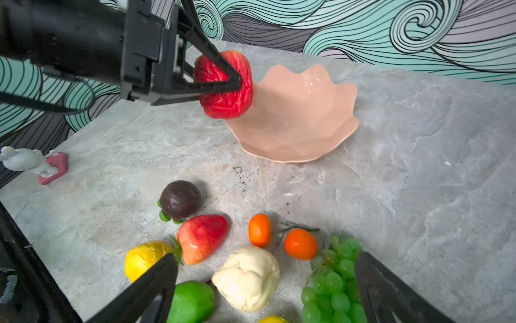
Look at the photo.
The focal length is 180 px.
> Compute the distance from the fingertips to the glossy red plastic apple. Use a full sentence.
Measured from the fingertips, the glossy red plastic apple is 0.157m away.
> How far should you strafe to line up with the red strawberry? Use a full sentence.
The lateral shift required before the jaws line up with the red strawberry is 0.083m to the left.
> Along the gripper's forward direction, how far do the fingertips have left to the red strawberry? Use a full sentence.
Along where the gripper points, the separation between its tips and the red strawberry is 0.113m.
